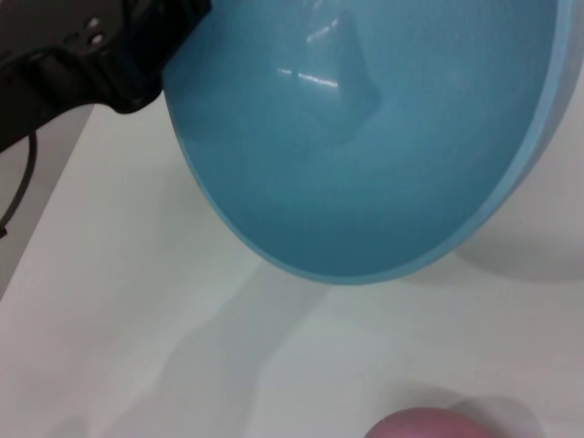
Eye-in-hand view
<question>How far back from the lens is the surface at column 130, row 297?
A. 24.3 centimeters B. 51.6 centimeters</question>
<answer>B. 51.6 centimeters</answer>
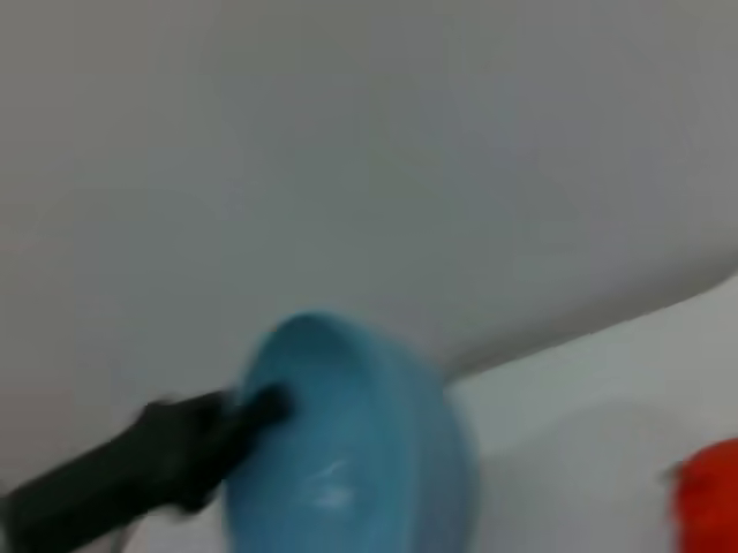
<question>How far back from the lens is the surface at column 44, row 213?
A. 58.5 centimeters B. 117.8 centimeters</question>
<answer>A. 58.5 centimeters</answer>
